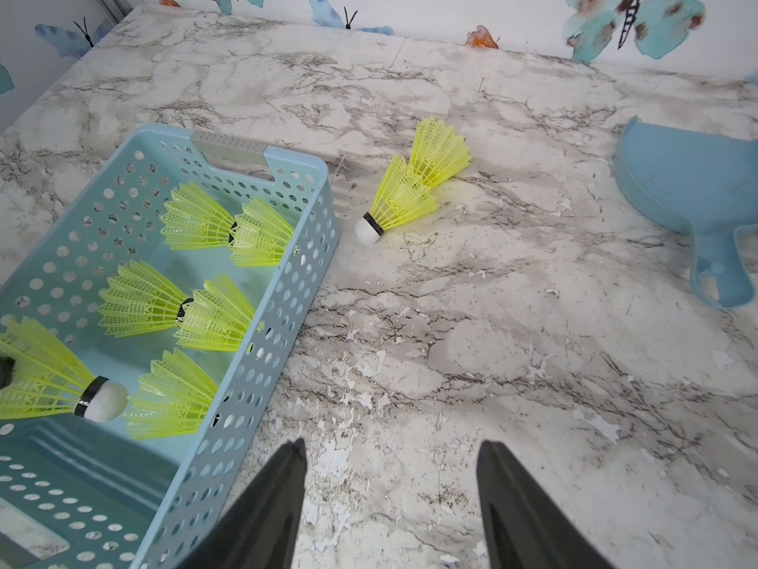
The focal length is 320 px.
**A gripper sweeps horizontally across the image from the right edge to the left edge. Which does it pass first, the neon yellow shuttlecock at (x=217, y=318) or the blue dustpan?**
The blue dustpan

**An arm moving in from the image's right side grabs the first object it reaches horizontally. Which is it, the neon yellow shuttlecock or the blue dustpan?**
The blue dustpan

